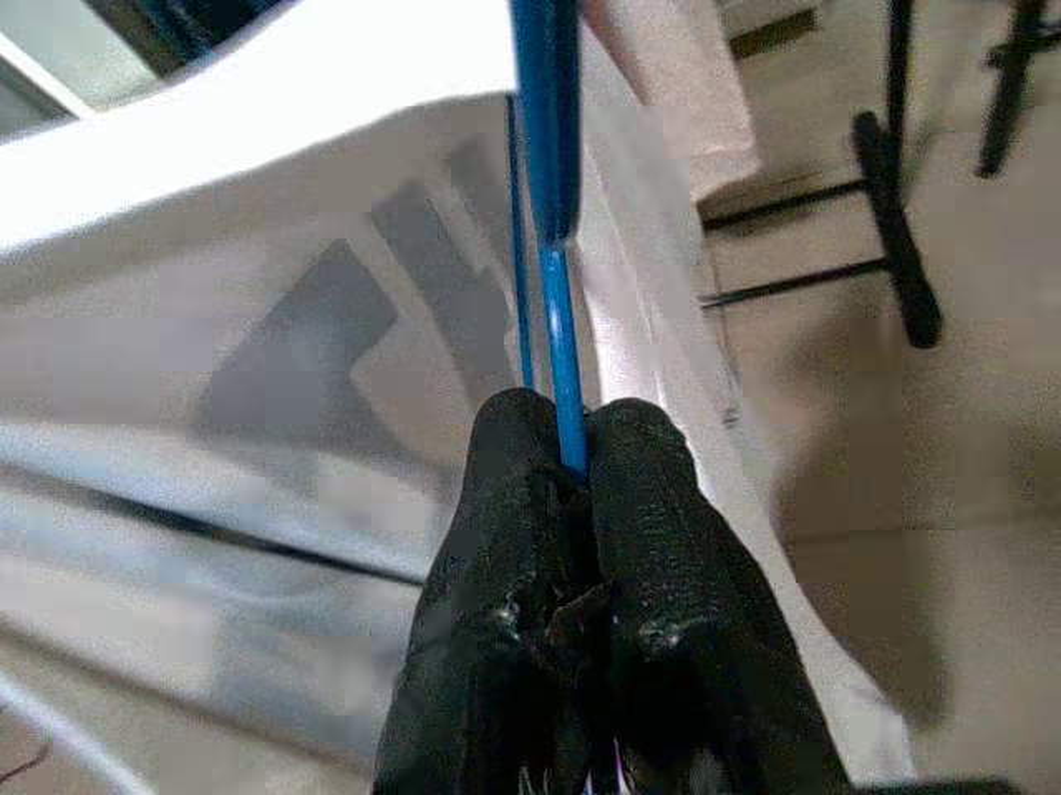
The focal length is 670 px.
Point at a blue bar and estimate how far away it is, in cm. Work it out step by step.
Position in the image: (554, 255)
Edges: (552, 248), (576, 475)
Apparent span = sqrt((576 - 552)**2 + (475 - 248)**2) = 228 px
True span ~ 2.9 cm
Distance from the camera = focal length * true span / apparent span = 670 * 2.9 / 228 = 8.5 cm
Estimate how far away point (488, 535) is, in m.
0.066
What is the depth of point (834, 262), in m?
0.926
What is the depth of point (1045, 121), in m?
0.929
